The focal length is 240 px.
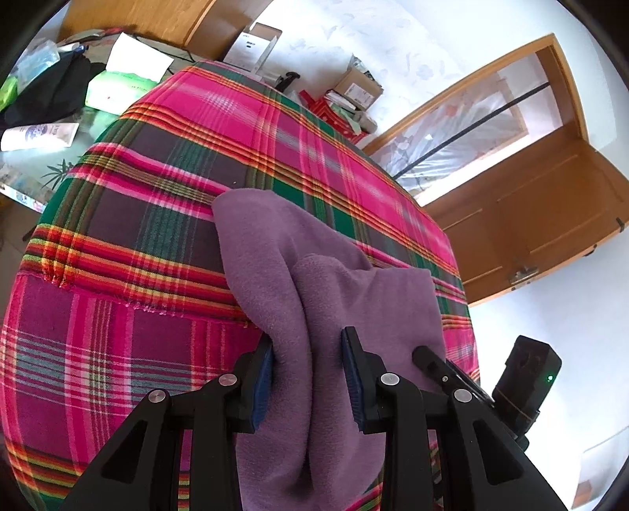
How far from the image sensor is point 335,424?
10.2 centimetres

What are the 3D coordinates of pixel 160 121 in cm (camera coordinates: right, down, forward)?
(-13.6, -13.3, 15.4)

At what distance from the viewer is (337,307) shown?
0.131 meters

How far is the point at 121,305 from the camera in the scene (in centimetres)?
10.4

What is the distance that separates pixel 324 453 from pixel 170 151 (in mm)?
232

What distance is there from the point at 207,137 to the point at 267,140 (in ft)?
0.261

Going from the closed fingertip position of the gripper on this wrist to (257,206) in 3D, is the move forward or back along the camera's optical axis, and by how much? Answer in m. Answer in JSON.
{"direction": "forward", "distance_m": 0.022}

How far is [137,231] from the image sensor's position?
0.123 m

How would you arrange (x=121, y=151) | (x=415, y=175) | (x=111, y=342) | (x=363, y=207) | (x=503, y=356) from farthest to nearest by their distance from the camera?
(x=415, y=175), (x=503, y=356), (x=363, y=207), (x=121, y=151), (x=111, y=342)

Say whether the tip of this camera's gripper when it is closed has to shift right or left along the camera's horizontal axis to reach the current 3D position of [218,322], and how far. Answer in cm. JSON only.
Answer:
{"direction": "left", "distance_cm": 5.9}

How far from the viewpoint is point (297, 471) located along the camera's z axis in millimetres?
92

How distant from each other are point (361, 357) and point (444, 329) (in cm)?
37.0

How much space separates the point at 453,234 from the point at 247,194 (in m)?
1.680

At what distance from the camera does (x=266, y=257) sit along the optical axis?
0.429ft

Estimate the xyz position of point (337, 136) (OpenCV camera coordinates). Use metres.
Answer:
(0.044, -0.238, 0.386)

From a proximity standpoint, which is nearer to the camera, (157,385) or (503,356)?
(157,385)

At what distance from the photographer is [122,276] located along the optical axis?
0.109 metres

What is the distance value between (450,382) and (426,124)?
1.703 metres

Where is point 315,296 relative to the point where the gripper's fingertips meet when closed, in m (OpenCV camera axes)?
(0.002, -0.020, 0.002)

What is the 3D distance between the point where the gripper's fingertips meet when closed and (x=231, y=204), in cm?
9.6

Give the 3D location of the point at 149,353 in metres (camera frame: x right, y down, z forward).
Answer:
(-0.091, 0.047, 0.106)

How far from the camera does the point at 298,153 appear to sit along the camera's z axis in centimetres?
27.6

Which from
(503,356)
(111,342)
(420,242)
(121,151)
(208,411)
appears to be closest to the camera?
(208,411)

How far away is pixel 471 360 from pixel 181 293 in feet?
1.926

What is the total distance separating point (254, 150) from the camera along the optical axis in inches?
8.82

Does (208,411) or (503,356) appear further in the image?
(503,356)

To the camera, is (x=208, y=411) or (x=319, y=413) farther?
(x=319, y=413)
